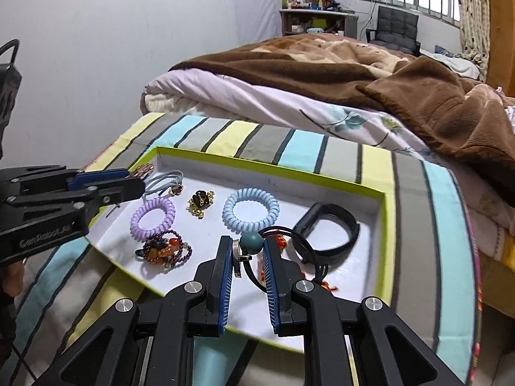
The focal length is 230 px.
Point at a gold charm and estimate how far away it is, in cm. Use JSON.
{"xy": [201, 199], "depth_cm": 22.9}
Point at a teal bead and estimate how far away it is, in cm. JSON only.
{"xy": [250, 241], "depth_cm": 11.6}
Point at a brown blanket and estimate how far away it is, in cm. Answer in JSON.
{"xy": [428, 105], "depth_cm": 38.1}
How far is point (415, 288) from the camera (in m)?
0.143
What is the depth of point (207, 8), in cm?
124.1
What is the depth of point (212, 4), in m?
1.255
